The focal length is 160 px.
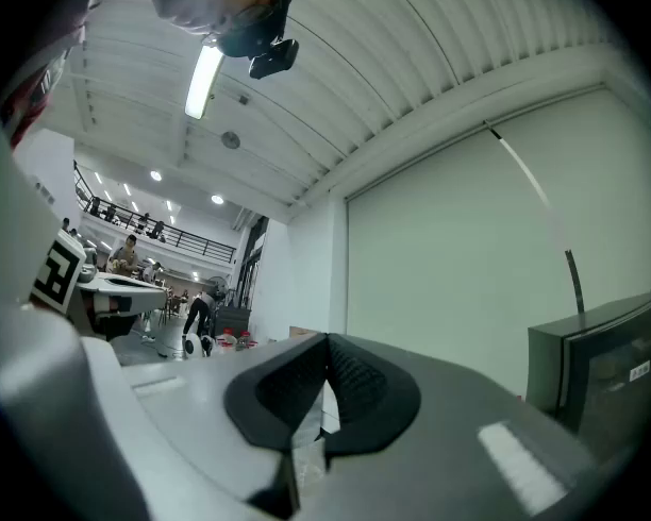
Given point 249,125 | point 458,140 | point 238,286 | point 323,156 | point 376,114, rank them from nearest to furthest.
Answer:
point 458,140
point 376,114
point 249,125
point 323,156
point 238,286

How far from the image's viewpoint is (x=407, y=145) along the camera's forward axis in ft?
4.010

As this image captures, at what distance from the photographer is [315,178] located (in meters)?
2.109

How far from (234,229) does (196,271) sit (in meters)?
2.700

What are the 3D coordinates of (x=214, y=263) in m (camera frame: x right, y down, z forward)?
(-4.843, 0.140, 6.217)

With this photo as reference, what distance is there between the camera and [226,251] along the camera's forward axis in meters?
6.634

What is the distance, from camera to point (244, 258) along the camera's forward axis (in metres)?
6.239

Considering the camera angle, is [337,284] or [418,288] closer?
[418,288]

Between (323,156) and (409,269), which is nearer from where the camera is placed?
(409,269)

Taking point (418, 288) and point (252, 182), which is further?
point (252, 182)

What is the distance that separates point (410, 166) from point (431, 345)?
1591mm

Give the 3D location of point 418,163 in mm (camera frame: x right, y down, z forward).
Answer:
(911, -950, 1289)

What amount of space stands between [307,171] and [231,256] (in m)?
6.415

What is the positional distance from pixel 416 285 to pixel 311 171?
1.876m

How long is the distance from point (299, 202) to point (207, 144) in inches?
59.00

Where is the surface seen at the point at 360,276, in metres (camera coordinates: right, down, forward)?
(0.332, 0.160, 1.519)

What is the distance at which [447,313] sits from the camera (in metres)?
0.862

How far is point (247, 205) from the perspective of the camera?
7.497 feet

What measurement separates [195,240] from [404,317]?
25.981 ft

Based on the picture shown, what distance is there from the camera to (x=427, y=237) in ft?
3.611

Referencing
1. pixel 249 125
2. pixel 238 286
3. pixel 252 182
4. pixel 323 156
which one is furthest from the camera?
pixel 238 286

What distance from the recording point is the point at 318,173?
2023 millimetres

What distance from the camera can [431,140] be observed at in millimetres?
1113
